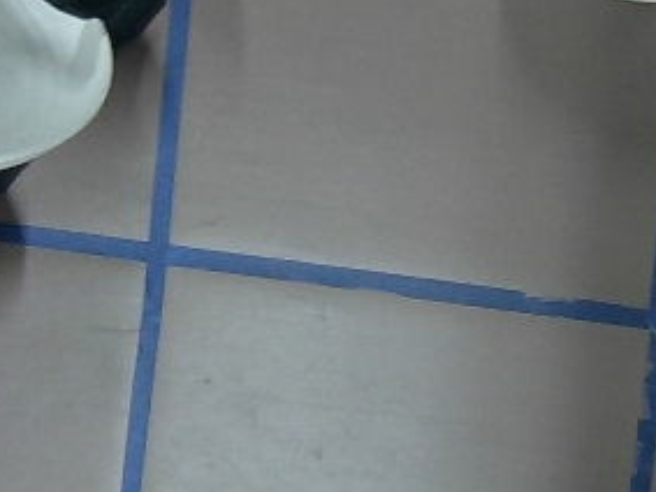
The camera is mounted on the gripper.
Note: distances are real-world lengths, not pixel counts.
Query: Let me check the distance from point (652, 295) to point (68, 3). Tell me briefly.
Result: Straight-line distance, point (652, 295) to point (68, 3): 0.294 metres.
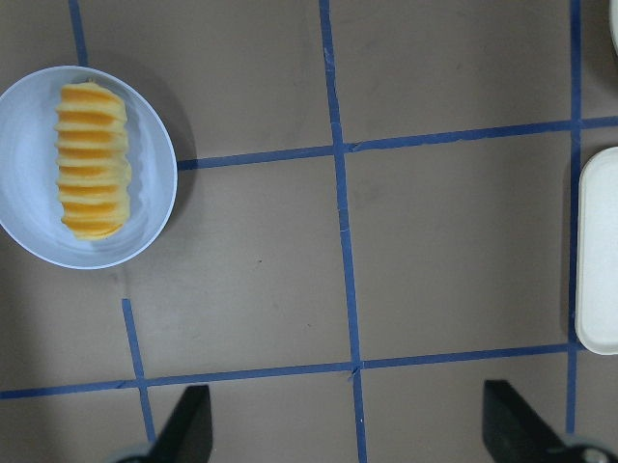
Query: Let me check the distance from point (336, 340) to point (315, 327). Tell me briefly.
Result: Straight-line distance, point (336, 340) to point (315, 327): 0.028 metres.
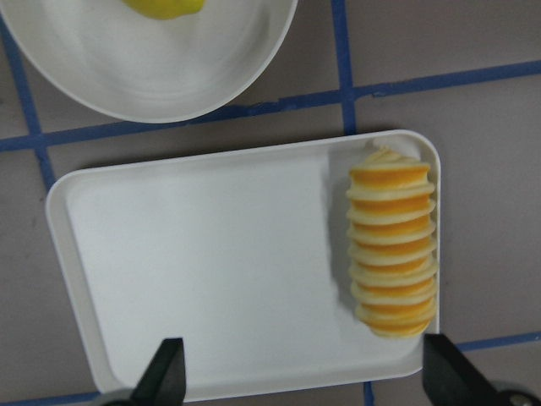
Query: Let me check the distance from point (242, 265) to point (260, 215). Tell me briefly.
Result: Straight-line distance, point (242, 265) to point (260, 215): 0.047 metres.
